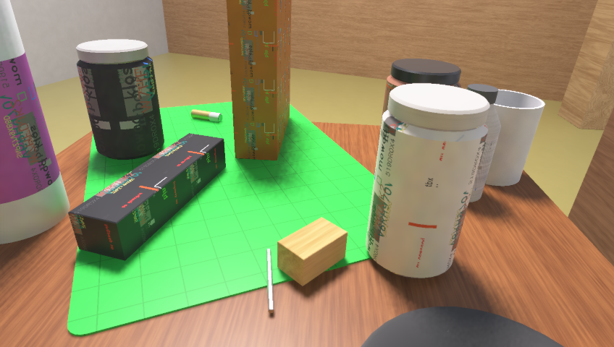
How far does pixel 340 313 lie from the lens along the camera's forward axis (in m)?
0.29

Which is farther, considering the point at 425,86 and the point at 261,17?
the point at 261,17

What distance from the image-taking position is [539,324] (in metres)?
0.29

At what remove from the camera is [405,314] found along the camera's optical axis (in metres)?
0.28

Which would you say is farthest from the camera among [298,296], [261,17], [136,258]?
[261,17]

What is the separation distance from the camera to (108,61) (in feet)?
1.44

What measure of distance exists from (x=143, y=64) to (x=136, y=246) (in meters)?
0.23

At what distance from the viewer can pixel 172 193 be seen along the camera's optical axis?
38.4 cm

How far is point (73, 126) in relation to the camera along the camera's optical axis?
255.1 cm

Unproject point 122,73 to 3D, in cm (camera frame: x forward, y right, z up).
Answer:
(44.7, -21.0, 11.4)

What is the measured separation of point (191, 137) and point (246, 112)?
0.07 metres

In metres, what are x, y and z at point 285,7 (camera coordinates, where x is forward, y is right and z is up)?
(0.507, -0.028, 0.215)

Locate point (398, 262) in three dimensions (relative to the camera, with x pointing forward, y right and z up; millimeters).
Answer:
(317, 74, -72)

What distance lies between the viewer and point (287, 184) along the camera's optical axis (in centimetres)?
45.8

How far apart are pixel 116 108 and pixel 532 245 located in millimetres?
471

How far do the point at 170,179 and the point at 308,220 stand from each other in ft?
0.46

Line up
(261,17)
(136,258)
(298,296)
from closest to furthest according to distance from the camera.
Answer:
(298,296) → (136,258) → (261,17)

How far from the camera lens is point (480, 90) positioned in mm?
399

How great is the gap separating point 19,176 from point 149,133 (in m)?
0.18

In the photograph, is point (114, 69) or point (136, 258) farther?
point (114, 69)

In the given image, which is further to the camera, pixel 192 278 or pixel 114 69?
pixel 114 69

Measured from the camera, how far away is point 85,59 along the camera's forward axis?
441mm

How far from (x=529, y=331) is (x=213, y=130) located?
474 mm
